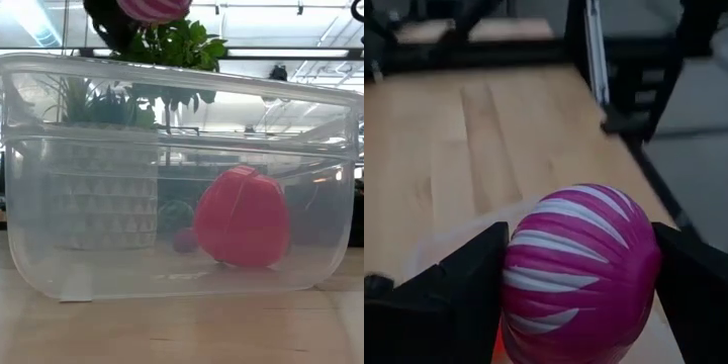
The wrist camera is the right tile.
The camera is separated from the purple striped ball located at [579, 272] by 8.2 cm.
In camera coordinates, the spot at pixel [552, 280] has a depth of 8.2 cm.
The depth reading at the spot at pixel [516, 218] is 33.7 cm.
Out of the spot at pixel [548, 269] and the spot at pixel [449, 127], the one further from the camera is the spot at pixel [449, 127].
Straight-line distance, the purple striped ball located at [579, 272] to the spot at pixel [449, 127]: 37.9 cm.
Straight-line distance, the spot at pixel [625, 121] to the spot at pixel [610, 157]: 7.7 cm.
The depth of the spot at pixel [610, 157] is 41.2 cm.
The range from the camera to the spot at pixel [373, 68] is 46.8 cm.
